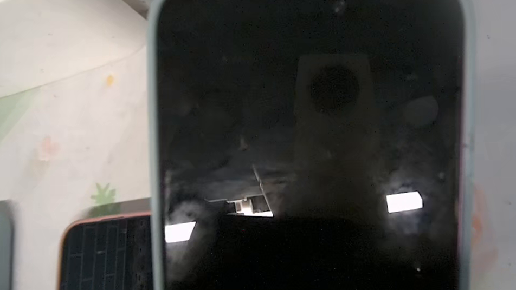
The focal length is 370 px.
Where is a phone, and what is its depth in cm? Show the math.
Pixel: (251, 215)
Edges: (152, 195), (463, 193)
Apparent size = √((463 − 152)² + (195 − 193)²) = 311 px
True size ≈ 7.2 cm
Depth = focal length × true size / apparent size = 370 × 7.2 / 311 = 8.6 cm
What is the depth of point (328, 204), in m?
0.09
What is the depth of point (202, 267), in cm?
8.5
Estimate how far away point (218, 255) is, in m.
0.09
